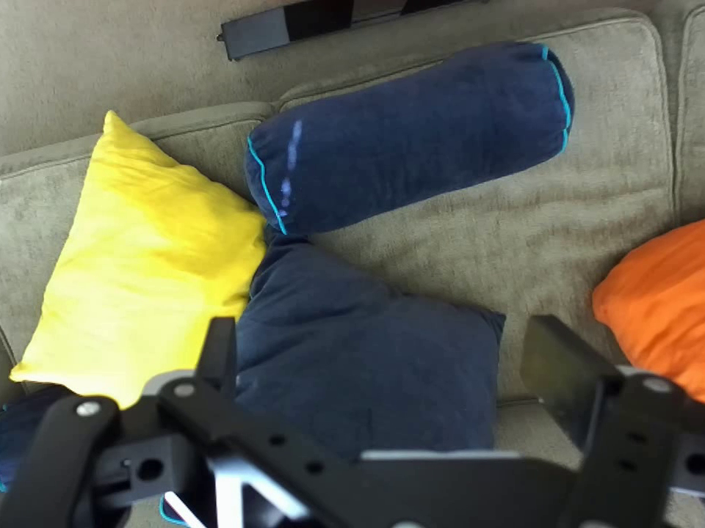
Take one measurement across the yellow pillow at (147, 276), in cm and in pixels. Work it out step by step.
Physical size ≈ 28.3 cm
Edge pixels: (64, 246), (240, 311)
Size in the image = √((240 - 64)² + (311 - 246)²) = 188 px
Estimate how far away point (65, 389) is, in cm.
91.3
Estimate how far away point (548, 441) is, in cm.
80.9
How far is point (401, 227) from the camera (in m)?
0.846
